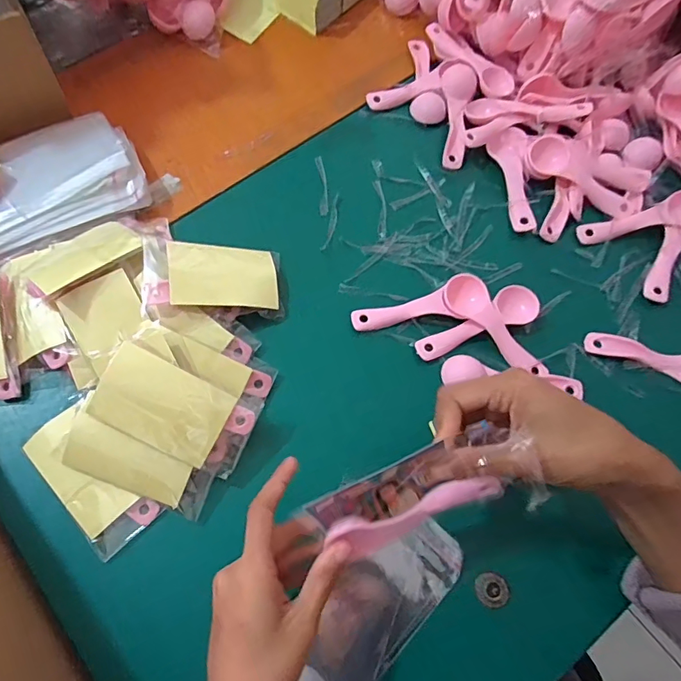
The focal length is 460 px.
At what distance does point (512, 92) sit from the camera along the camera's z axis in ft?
1.690

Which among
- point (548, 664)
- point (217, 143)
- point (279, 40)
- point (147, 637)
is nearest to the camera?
point (147, 637)

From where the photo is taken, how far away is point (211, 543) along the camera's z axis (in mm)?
324

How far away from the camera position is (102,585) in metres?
0.303

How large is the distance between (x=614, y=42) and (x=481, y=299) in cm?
29.3

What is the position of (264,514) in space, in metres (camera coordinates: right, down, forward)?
(-0.046, 0.105, 0.259)

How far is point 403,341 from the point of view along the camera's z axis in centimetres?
40.6

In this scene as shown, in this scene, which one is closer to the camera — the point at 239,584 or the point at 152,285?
the point at 239,584

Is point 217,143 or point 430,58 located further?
point 430,58

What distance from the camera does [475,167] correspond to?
19.38 inches

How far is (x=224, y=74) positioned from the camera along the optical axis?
502 millimetres

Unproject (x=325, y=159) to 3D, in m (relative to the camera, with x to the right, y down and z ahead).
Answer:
(-0.019, -0.174, 0.472)

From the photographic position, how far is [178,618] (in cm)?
30.0

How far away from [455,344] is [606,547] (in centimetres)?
18.7

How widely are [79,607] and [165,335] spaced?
211 millimetres

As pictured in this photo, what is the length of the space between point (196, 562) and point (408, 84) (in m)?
0.500

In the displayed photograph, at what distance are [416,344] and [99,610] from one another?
0.324m

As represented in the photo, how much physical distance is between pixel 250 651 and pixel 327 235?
0.342 m

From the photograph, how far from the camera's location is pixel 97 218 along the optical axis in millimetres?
399

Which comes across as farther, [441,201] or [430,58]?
[430,58]

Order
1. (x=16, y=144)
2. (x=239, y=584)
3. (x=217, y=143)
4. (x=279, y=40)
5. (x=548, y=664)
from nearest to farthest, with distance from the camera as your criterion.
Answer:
(x=239, y=584) → (x=548, y=664) → (x=16, y=144) → (x=217, y=143) → (x=279, y=40)

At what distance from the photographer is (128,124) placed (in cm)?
45.9

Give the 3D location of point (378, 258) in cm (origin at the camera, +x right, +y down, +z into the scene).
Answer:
(3.2, -7.2, 43.7)
